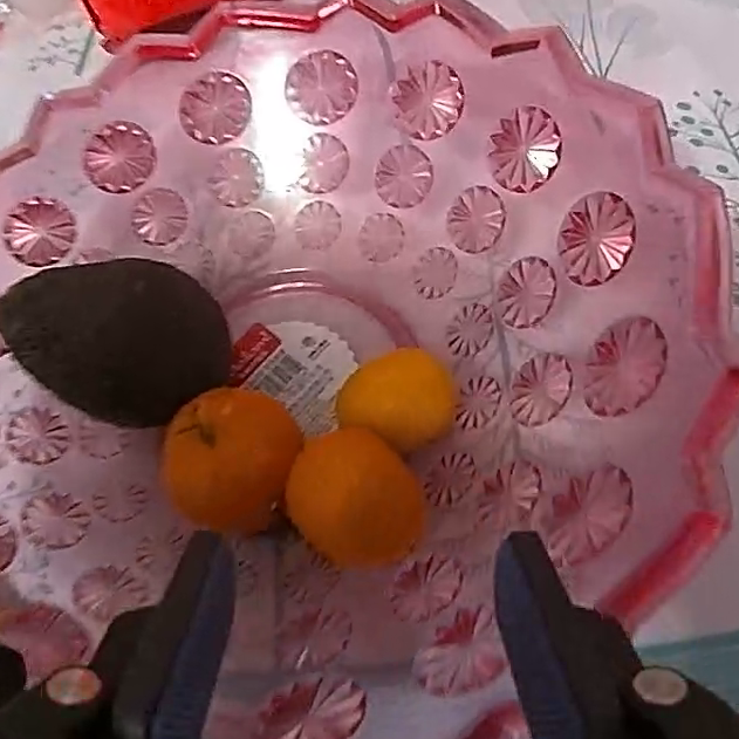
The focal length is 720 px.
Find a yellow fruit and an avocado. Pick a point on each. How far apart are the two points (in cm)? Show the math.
Yellow fruit: pixel (396, 394), depth ≈ 20.5 cm
Avocado: pixel (123, 341), depth ≈ 20.9 cm
Offset in the image plane ≈ 8.4 cm
Depth offset = 20.9 − 20.5 = 0.4 cm
Distance = √(offset in the image plane² + depth offset²) = √(8.4² + 0.4²) = 8.4 cm
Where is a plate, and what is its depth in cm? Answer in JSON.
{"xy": [363, 171], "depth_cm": 26.0}
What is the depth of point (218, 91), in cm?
26.3
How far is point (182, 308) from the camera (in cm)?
21.5
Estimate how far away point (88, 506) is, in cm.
22.5
